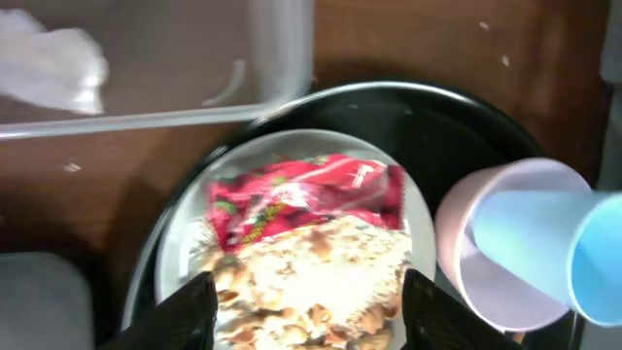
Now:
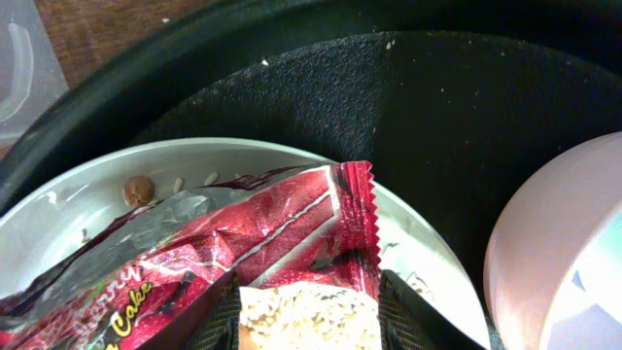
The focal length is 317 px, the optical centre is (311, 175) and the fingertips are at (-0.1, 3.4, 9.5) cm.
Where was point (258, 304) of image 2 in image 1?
[330, 224]
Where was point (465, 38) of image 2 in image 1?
[438, 115]
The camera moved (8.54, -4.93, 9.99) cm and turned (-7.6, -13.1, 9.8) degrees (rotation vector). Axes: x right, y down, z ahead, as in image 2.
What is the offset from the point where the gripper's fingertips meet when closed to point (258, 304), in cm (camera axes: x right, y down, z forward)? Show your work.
Same point in image 1: (330, 224)
Lens distortion: small
With the camera's turn undone = (330, 224) rotated by (7.6, 13.1, -9.8) degrees = (409, 172)
Disparity in x = 409 − 258 = 151 px
Pixels from centre = 409 − 311 = 98 px
Depth = (focal length × move right − pixels from centre × move ahead) / disparity = (317 × 8.54 − 98 × 9.99) / 151 = (2707.18 − 979.02) / 151 = 1728.16 / 151 = 11.4 cm
Right of the camera = (x − centre x) × depth / focal length = (258 − 311) × 11.4 / 317 = -1.9 cm
Down from the camera = (y − centre y) × depth / focal length = (304 − 175) × 11.4 / 317 = 4.6 cm
Offset = (right, down, depth) − fingertips = (-1.9, 4.6, 11.4) − (-0.1, 3.4, 9.5) = (-1.8, 1.2, 1.9) cm
Is that point where the fingertips would close? no
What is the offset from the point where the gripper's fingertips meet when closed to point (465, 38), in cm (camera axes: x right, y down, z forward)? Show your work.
Same point in image 1: (438, 115)
Lens distortion: small
With the camera's turn undone = (438, 115) rotated by (7.6, 13.1, -9.8) degrees = (521, 27)
Disparity in x = 521 − 465 = 56 px
Pixels from centre = 521 − 311 = 210 px
Depth = (focal length × move right − pixels from centre × move ahead) / disparity = (317 × 8.54 − 210 × 9.99) / 56 = (2707.18 − 2097.9) / 56 = 609.28 / 56 = 10.9 cm
Right of the camera = (x − centre x) × depth / focal length = (465 − 311) × 10.9 / 317 = 5.3 cm
Down from the camera = (y − centre y) × depth / focal length = (38 − 175) × 10.9 / 317 = -4.7 cm
Offset = (right, down, depth) − fingertips = (5.3, -4.7, 10.9) − (-0.1, 3.4, 9.5) = (5.4, -8.1, 1.4) cm
Is that point where the fingertips would close? no
